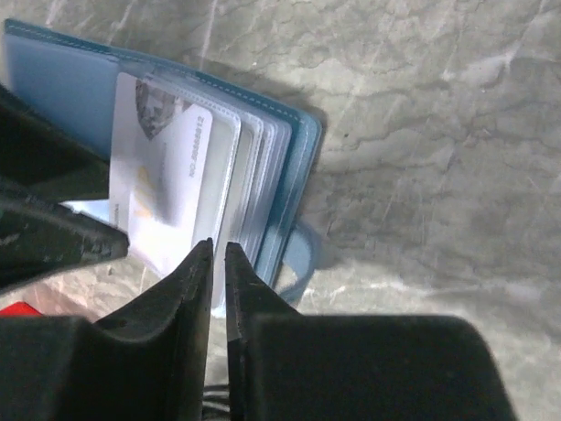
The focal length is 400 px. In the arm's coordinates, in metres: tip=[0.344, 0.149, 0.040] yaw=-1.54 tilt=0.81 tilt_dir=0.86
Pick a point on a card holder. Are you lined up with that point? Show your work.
Card holder: pixel (65, 69)
Where the gripper would land if lowered vertically: (241, 235)
Gap right in the picture ≈ -0.084 m
Gap up in the picture ≈ 0.063 m
Picture right, in the arm's axes = (cos(yaw), sin(yaw)) = (cos(-1.54), sin(-1.54)) = (0.031, -1.000)
Picture up, in the arm's axes = (-sin(yaw), cos(yaw)) = (1.000, 0.031)
Move = gap right × picture right + gap up × picture up = -0.084 × (0.031, -1.000) + 0.063 × (1.000, 0.031) = (0.060, 0.086) m
Goal = tip + move = (0.344, 0.149) + (0.060, 0.086) = (0.404, 0.235) m
Distance to move = √(0.060² + 0.086²) = 0.105 m
Lined up (within 0.02 m)? 0.105 ≥ 0.02, so no
